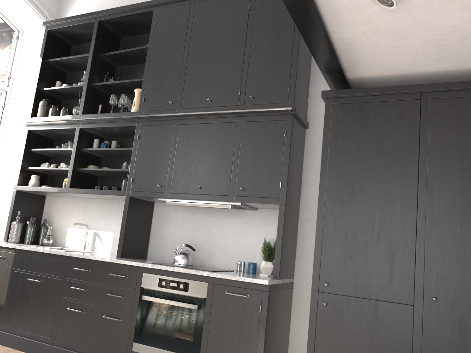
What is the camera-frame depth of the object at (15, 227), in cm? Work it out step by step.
Edge pixels: (19, 211), (13, 243)
Actual size across the view ≈ 35.9 cm
Size in the image = √((19 − 13)² + (243 − 211)²) = 33 px
Focal length ≈ 410 px
Distance = focal length × actual size / size in the image = 410 × 35.9 / 33 = 446.0 cm
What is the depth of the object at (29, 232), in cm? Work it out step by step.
Edge pixels: (32, 217), (28, 244)
Actual size across the view ≈ 30.8 cm
Size in the image = √((32 − 28)² + (244 − 217)²) = 27 px
Distance = focal length × actual size / size in the image = 410 × 30.8 / 27 = 467.7 cm
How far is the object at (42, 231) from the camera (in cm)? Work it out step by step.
Edge pixels: (46, 218), (38, 244)
Actual size across the view ≈ 31.1 cm
Size in the image = √((46 − 38)² + (244 − 218)²) = 27 px
Distance = focal length × actual size / size in the image = 410 × 31.1 / 27 = 472.3 cm
